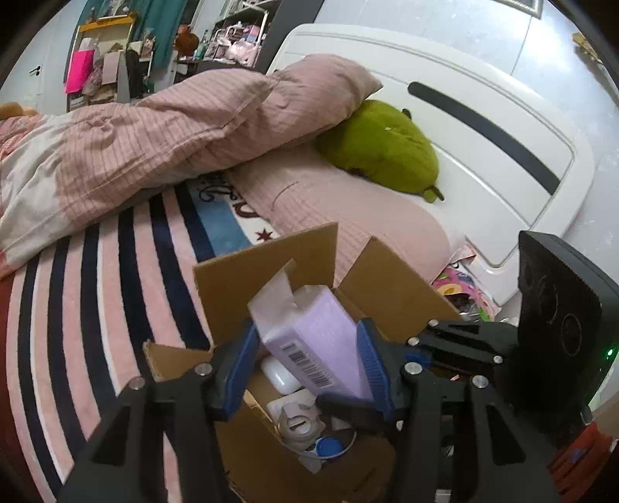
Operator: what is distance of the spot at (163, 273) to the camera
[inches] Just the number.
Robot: 11.9
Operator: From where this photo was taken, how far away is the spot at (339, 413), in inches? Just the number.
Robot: 4.1
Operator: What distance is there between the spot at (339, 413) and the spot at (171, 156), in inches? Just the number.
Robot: 15.9
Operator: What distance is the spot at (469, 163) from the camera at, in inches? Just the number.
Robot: 19.4
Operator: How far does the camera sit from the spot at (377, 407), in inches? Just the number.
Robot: 2.8
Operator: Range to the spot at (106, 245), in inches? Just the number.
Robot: 11.4
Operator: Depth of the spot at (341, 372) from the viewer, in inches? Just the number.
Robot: 4.0
